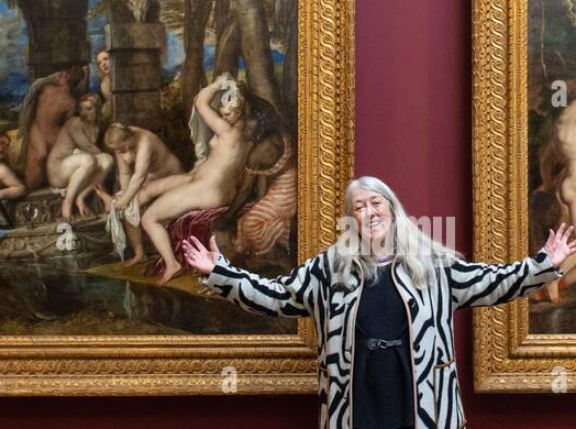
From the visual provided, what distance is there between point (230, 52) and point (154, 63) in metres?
0.36

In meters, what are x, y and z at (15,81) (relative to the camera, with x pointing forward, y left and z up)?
(4.45, 1.26, 0.61)

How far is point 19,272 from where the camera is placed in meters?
4.39

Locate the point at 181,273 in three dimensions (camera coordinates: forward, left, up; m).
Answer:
(4.33, 0.50, -0.28)

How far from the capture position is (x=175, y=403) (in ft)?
14.3

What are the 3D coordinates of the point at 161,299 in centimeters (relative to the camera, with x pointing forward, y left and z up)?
(433, 59, -41)

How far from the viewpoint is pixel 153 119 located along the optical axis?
437cm

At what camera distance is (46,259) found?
438 cm

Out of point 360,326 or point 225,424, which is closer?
point 360,326

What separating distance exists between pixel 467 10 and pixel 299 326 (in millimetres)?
1725

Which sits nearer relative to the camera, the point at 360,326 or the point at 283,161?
the point at 360,326

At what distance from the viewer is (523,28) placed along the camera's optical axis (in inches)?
166

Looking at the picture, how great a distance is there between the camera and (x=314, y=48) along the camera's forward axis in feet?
14.1

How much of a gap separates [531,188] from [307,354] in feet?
4.36

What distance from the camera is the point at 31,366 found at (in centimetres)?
434

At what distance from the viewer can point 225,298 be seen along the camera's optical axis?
405cm

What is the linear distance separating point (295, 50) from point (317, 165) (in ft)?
1.84

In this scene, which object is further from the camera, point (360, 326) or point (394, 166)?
point (394, 166)

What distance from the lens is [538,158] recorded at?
165 inches

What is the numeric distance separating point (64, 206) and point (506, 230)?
2090 mm

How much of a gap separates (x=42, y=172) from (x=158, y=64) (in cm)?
75
